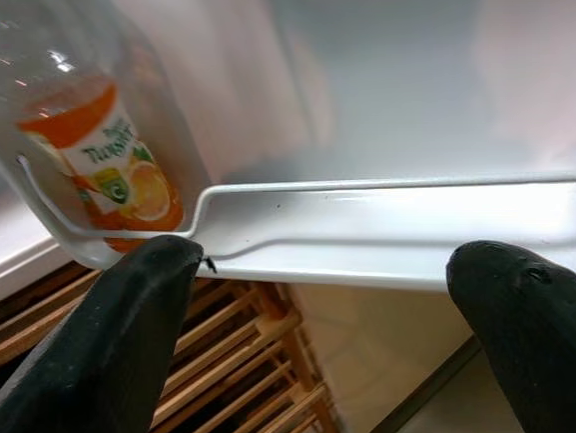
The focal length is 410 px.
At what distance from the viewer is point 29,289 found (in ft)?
1.255

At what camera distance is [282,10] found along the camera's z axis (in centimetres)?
19.1

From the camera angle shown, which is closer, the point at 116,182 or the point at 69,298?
the point at 116,182

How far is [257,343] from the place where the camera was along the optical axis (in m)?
0.493

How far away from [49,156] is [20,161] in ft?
0.049

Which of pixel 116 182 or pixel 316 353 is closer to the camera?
pixel 116 182

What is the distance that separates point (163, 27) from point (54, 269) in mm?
268

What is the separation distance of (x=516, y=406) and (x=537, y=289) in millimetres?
25

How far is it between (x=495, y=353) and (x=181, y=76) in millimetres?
208

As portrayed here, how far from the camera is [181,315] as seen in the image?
0.299 feet

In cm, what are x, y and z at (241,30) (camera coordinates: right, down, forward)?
(-2.3, -9.3, 20.2)

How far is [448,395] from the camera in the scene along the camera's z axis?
2.800ft

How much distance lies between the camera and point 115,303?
0.067 metres

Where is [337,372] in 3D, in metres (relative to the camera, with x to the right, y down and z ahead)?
(0.073, 0.226, 0.587)

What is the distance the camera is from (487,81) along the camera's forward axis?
173 millimetres

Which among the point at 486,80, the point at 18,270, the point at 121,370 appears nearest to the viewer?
the point at 121,370

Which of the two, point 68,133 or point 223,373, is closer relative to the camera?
point 68,133

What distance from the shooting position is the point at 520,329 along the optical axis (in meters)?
0.072

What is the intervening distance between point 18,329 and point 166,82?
0.289m

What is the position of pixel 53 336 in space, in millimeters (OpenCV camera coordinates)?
(-36, 18, 62)

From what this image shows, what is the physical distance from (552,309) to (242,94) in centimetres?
19.1

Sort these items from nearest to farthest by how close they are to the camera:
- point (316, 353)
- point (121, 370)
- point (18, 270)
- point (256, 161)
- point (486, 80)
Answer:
point (121, 370), point (486, 80), point (256, 161), point (18, 270), point (316, 353)

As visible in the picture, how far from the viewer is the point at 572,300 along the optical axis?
6.5 cm
